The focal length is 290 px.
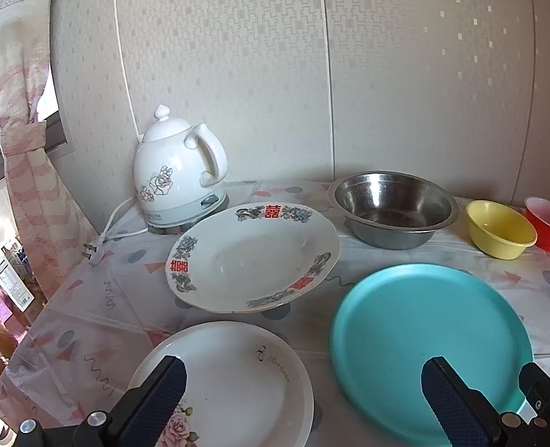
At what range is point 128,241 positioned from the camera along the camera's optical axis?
0.442 meters

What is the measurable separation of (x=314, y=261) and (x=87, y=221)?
1.954 ft

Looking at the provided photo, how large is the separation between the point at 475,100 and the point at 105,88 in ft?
2.369

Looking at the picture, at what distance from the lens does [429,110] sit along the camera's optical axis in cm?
41.9

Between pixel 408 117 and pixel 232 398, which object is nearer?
pixel 232 398

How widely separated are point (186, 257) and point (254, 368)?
165mm

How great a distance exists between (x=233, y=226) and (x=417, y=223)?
264mm

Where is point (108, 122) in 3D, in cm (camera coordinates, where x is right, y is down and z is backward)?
(-37.5, -24.1, -53.4)

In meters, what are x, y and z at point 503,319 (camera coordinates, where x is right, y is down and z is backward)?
(0.237, 0.089, -0.211)

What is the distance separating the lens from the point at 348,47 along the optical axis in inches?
15.60

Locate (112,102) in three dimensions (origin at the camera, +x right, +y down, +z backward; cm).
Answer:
(-35.3, -27.7, -50.7)

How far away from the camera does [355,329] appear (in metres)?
0.239

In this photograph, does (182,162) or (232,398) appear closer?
(232,398)

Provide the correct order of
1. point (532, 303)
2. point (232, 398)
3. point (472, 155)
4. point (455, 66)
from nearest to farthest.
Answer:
point (232, 398)
point (532, 303)
point (455, 66)
point (472, 155)

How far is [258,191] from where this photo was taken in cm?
51.8

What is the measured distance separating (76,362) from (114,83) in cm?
52.7

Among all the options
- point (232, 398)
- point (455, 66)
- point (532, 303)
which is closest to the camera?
point (232, 398)

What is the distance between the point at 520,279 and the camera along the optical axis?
0.254 meters

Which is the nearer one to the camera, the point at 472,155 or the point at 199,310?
the point at 199,310

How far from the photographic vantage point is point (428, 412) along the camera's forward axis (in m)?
0.157

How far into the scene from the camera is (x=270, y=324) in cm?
26.2

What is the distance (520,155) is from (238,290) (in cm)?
57.5

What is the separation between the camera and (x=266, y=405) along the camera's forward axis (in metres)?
0.189
